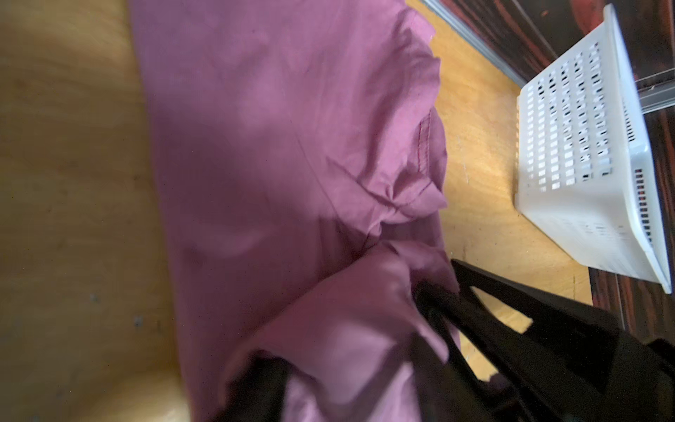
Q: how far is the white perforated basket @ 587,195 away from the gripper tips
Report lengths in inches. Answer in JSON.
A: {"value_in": 11.7}
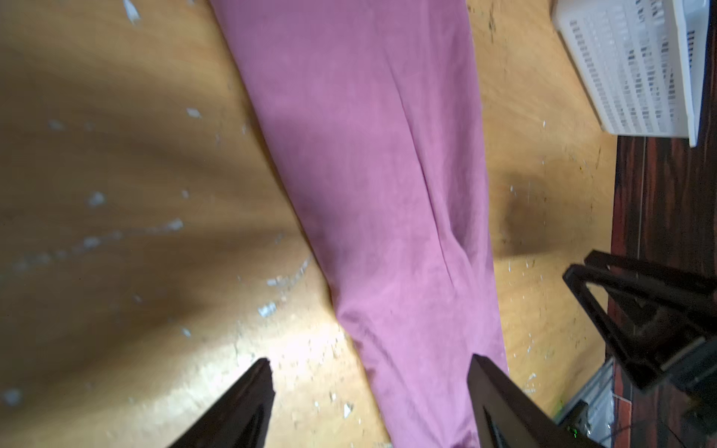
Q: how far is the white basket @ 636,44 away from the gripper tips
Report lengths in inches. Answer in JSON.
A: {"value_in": 16.6}
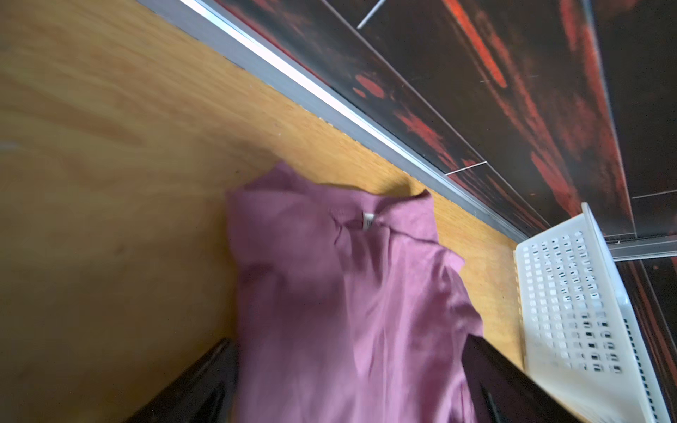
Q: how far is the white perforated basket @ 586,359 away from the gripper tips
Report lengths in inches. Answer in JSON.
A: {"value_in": 13.3}
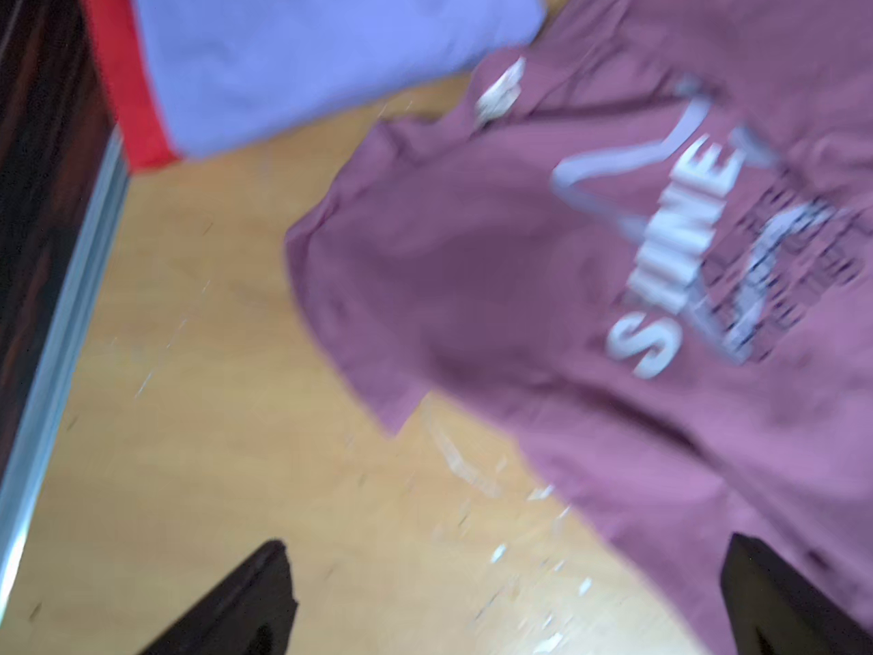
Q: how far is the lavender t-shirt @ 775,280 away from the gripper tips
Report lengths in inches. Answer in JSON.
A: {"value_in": 8.4}
